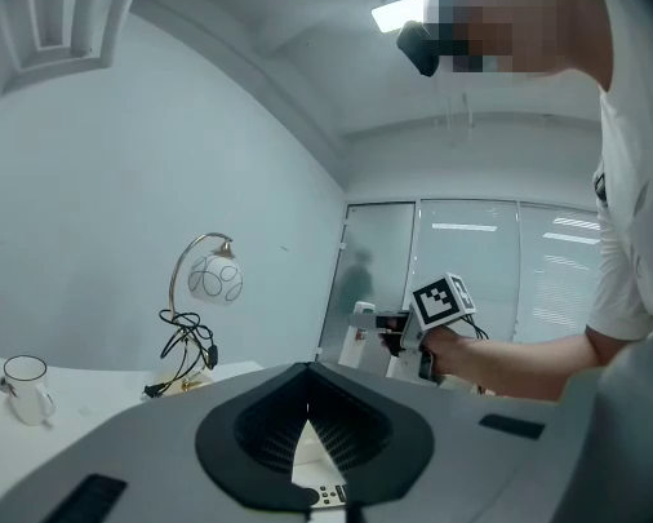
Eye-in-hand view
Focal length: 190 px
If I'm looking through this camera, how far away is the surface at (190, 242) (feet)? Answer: about 3.5 feet
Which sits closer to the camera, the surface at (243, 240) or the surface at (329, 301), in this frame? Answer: the surface at (243, 240)
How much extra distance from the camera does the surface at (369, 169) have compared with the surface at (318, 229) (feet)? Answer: about 1.4 feet
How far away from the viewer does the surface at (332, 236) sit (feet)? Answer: about 8.0 feet
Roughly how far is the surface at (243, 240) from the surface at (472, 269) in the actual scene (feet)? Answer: about 7.0 feet
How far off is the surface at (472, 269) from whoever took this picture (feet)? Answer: about 5.7 feet
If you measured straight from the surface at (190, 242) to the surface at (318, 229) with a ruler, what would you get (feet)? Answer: about 4.5 feet
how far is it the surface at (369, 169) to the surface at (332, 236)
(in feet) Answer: about 3.7 feet
